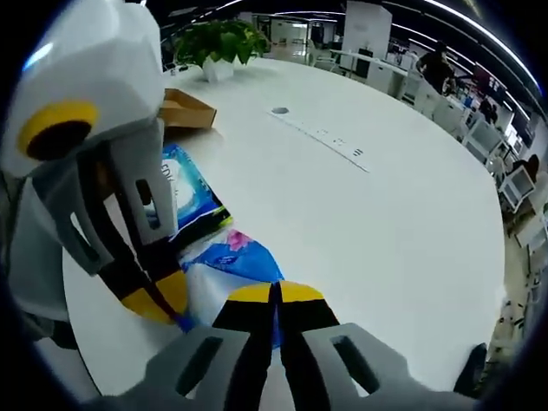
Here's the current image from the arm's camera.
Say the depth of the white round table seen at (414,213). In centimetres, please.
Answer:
22.4 cm
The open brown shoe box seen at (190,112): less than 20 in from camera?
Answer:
yes
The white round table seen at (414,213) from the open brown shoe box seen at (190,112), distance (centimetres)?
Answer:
41.4 cm
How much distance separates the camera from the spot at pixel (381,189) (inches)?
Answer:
9.9 in
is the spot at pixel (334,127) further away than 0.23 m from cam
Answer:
yes
